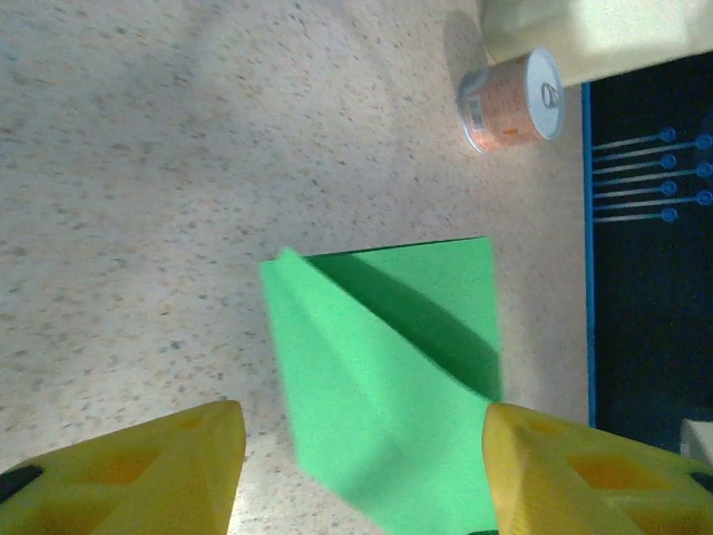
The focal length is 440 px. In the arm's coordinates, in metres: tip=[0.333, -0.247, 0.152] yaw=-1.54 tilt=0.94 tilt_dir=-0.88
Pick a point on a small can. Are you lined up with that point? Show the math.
Small can: at (513, 100)
Where the gripper would land if lowered straight down: (130, 354)
Gap right in the image: about 0.266 m
Gap up in the image: about 0.182 m
Image right, in the arm's axes = (cos(yaw), sin(yaw)) = (cos(-1.54), sin(-1.54)) = (0.031, -1.000)
Image up, in the arm's axes = (-sin(yaw), cos(yaw)) = (1.000, 0.031)
Move = gap right * image right + gap up * image up = 0.266 * (0.031, -1.000) + 0.182 * (1.000, 0.031) = (0.190, -0.260) m
Goal = tip + move = (0.333, -0.247) + (0.190, -0.260) = (0.523, -0.507) m
Distance to move = sqrt(0.190^2 + (-0.260)^2) = 0.322 m
Lined up (within 0.02 m)? 0.322 >= 0.02, so no
